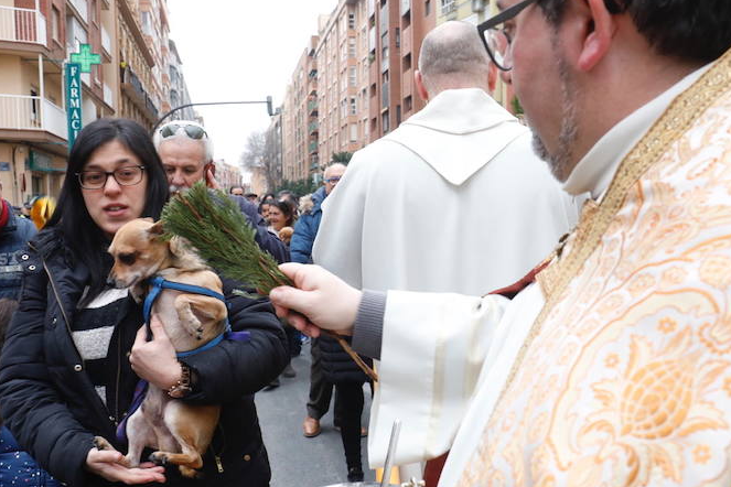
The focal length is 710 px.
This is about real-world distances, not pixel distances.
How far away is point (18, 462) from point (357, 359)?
1790mm

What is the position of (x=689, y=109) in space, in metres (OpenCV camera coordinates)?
(0.45, -0.18, 0.98)

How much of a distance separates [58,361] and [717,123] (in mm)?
1964

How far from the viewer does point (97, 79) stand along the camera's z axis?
33368mm

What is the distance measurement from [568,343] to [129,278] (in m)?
1.47

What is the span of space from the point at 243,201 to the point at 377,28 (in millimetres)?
48690

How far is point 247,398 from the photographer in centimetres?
226

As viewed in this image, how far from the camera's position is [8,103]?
2393cm

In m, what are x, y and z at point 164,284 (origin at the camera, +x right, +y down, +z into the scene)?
(-0.57, 0.12, 2.03)

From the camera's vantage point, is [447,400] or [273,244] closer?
[447,400]

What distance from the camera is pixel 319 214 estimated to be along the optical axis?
6369 mm

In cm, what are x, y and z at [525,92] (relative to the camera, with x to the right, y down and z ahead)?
(27, -25, 119)

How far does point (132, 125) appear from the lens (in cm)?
247

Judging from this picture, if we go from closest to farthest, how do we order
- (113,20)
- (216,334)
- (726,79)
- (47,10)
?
1. (726,79)
2. (216,334)
3. (47,10)
4. (113,20)

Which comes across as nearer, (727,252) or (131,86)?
(727,252)

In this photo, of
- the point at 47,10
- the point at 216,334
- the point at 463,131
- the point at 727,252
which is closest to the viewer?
the point at 727,252

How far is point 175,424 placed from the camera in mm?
2033

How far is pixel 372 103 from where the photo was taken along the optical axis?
52.5 metres

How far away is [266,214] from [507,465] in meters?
7.86

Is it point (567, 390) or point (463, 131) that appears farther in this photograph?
point (463, 131)

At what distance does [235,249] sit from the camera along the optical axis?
67.7 inches

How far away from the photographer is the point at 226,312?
7.03ft

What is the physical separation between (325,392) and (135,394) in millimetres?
3951
